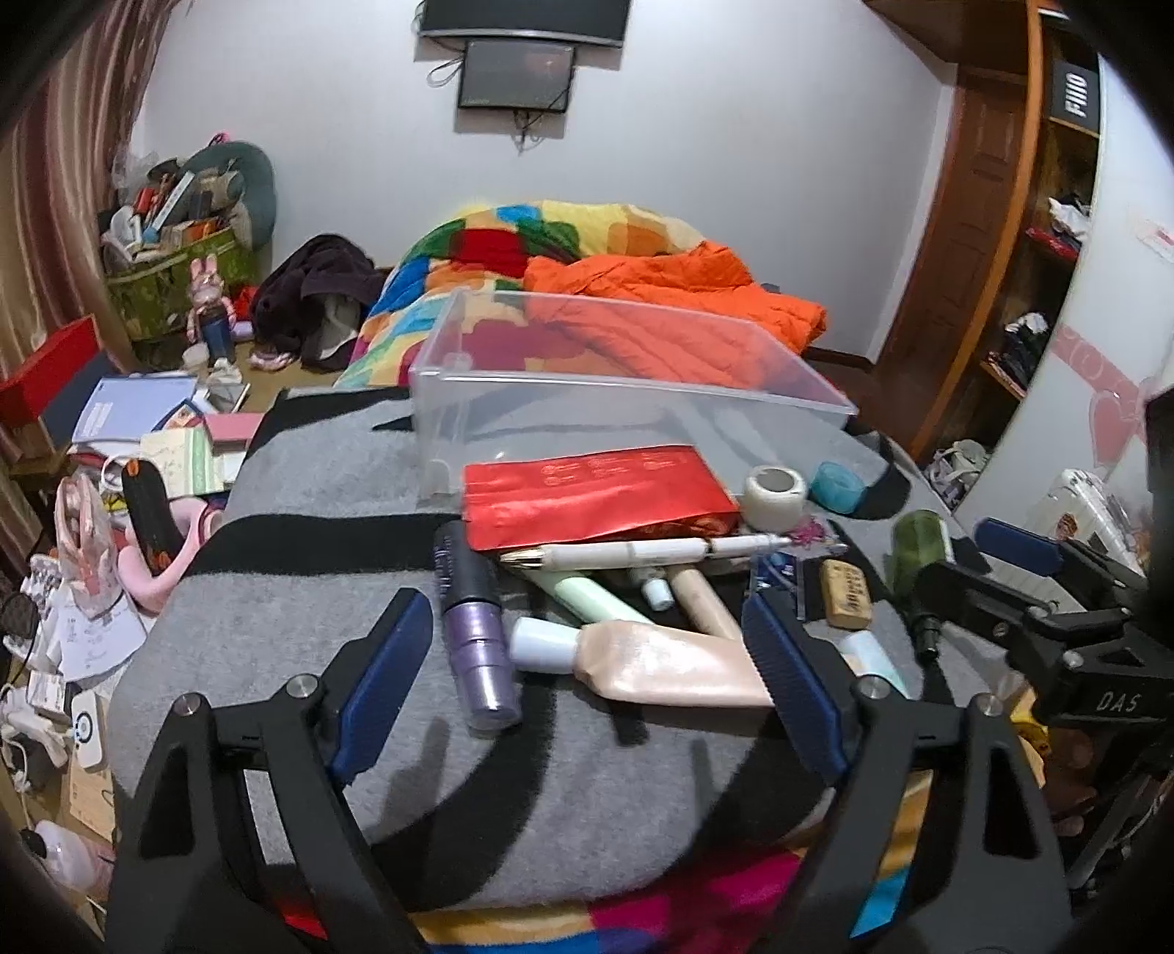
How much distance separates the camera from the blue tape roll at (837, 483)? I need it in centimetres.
29.1 cm
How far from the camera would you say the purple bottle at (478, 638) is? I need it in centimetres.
15.0 cm
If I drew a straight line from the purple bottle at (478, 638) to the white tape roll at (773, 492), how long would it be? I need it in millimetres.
174 mm
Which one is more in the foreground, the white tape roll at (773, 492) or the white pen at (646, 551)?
The white pen
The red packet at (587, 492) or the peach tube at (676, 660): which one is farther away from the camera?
The red packet
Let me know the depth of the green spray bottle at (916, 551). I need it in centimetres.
20.6 cm
